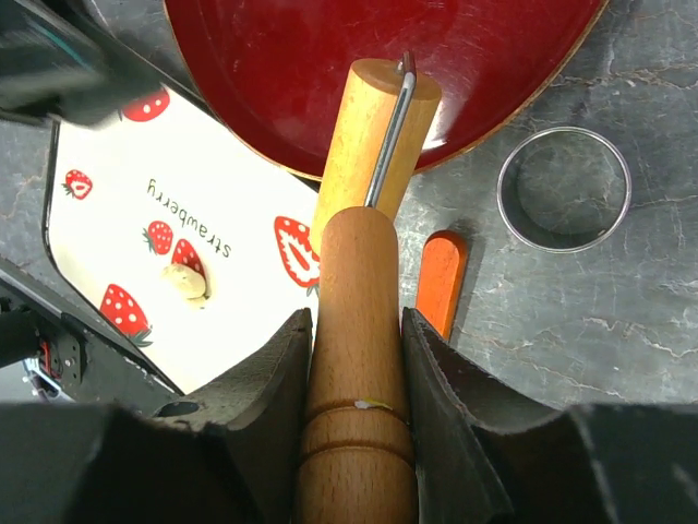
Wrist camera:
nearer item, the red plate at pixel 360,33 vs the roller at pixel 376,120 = the roller
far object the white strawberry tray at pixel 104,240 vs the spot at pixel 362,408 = the white strawberry tray at pixel 104,240
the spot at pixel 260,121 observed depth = 34.2 cm
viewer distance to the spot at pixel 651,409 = 3.3 cm
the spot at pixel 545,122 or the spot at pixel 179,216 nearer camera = the spot at pixel 545,122
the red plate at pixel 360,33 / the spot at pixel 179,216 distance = 22.8 cm
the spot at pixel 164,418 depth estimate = 6.4 cm
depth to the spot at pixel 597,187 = 24.3 cm
